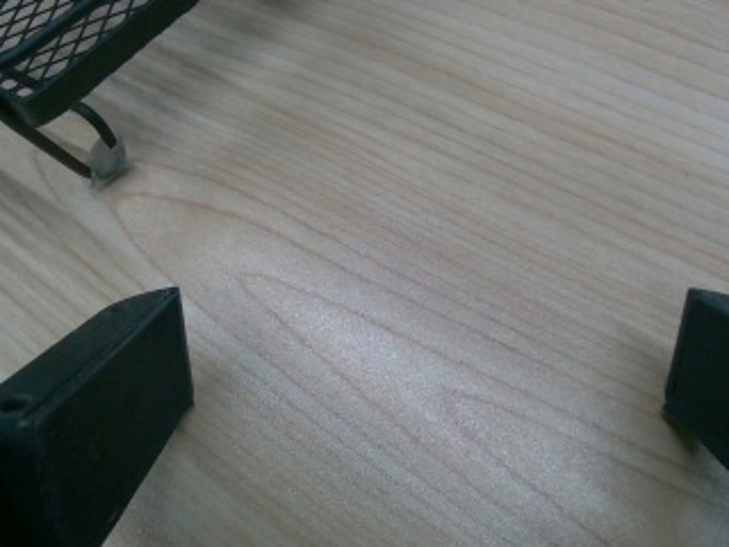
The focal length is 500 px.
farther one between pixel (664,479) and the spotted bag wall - Not in this picture.
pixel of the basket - (103,160)
